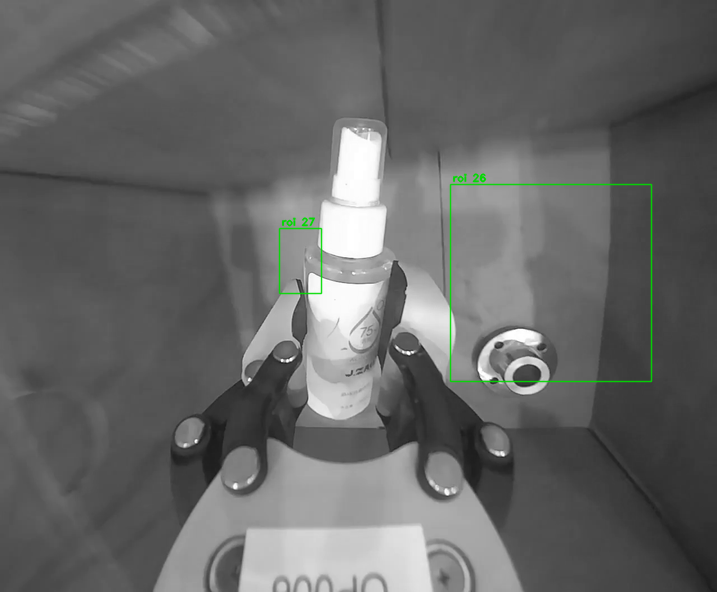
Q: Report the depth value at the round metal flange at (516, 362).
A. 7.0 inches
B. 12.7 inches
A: A
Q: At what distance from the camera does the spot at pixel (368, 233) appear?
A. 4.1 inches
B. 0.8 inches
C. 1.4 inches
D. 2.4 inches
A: A
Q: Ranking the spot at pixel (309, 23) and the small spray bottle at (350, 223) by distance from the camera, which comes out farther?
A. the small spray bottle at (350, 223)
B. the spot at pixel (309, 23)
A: A
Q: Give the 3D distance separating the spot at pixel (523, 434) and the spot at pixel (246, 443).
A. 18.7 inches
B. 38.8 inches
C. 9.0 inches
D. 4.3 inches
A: C
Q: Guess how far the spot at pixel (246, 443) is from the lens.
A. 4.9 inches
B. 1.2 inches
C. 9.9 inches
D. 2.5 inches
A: D
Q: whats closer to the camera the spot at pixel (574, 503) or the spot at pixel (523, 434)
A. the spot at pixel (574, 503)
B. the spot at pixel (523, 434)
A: A
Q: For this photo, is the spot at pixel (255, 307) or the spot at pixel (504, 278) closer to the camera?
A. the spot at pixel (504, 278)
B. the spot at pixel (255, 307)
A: A
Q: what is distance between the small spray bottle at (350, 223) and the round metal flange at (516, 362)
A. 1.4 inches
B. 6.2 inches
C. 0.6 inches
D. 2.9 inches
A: B
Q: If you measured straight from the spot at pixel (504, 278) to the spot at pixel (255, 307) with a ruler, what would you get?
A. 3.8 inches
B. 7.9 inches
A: B
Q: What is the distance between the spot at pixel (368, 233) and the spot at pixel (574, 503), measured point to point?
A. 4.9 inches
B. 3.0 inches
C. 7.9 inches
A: C
